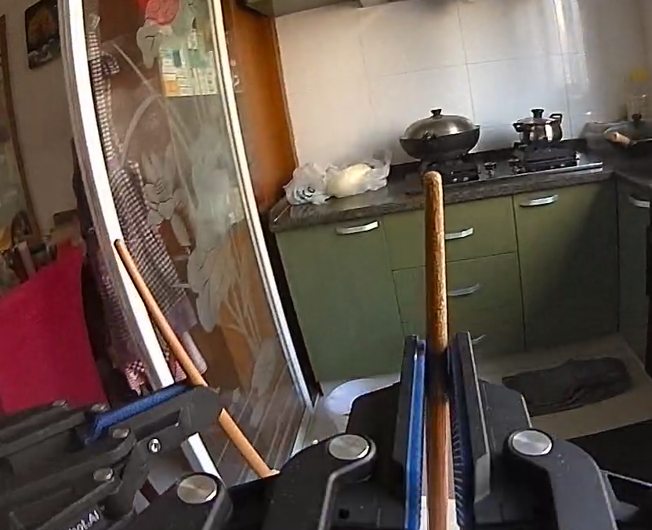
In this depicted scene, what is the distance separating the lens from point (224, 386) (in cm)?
127.6

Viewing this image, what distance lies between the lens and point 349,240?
173.9 cm

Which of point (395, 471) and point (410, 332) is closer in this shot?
point (395, 471)

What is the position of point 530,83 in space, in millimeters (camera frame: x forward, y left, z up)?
(1908, -892, 815)

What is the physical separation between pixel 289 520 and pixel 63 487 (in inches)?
4.24

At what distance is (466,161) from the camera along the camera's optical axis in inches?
73.62

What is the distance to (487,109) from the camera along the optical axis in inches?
78.04

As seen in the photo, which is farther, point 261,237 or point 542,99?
point 542,99

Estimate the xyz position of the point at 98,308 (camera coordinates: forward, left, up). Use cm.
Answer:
(132.3, 68.4, -13.4)

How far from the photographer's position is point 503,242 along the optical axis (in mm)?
1643

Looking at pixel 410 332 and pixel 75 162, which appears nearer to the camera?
pixel 75 162

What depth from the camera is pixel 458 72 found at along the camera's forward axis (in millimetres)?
1956

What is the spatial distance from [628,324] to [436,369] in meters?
1.848

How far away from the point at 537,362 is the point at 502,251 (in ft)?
1.730

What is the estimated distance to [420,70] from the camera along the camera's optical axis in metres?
1.986

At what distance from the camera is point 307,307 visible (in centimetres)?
187.1

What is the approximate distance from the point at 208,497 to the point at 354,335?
183.5cm
